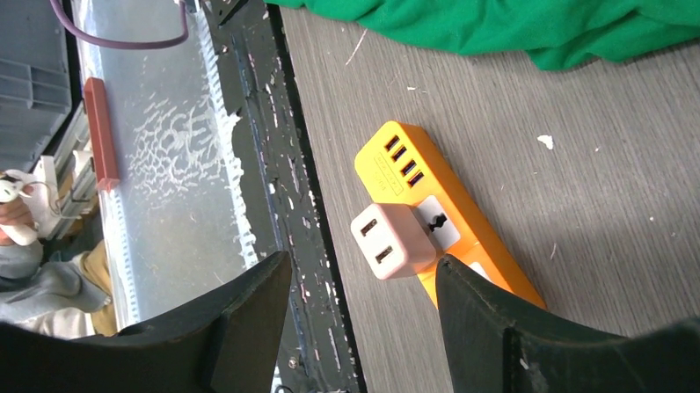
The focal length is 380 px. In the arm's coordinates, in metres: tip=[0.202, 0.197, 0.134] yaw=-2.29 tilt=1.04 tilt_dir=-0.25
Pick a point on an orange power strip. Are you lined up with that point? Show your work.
Orange power strip: at (402, 169)
Where the gripper would land if it went straight down: (461, 246)
Gap right in the image ≈ -0.041 m
Gap up in the image ≈ 0.049 m
Image right, in the arm's axes = (cos(yaw), sin(yaw)) = (cos(-2.29), sin(-2.29)) = (-0.659, -0.752)
Image up, in the arm's axes = (-sin(yaw), cos(yaw)) = (0.752, -0.659)
Move = gap right × image right + gap up × image up = -0.041 × (-0.659, -0.752) + 0.049 × (0.752, -0.659) = (0.064, -0.001) m
Target = tip + move = (0.202, 0.197) + (0.064, -0.001) = (0.266, 0.196) m
Distance to move = √(0.064² + (-0.001)²) = 0.064 m
Lined up (within 0.02 m)? 0.064 ≥ 0.02, so no
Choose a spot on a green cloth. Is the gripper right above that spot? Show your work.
Green cloth: at (568, 31)
Where the gripper would land if it went straight down: (461, 246)
Gap right in the image ≈ 0.060 m
Gap up in the image ≈ 0.107 m
Image right, in the arm's axes = (cos(yaw), sin(yaw)) = (cos(-2.29), sin(-2.29)) = (-0.659, -0.752)
Image up, in the arm's axes = (-sin(yaw), cos(yaw)) = (0.752, -0.659)
Move = gap right × image right + gap up × image up = 0.060 × (-0.659, -0.752) + 0.107 × (0.752, -0.659) = (0.041, -0.116) m
Target = tip + move = (0.202, 0.197) + (0.041, -0.116) = (0.243, 0.081) m
Distance to move = √(0.041² + (-0.116)²) = 0.123 m
Lined up (within 0.02 m)? 0.123 ≥ 0.02, so no
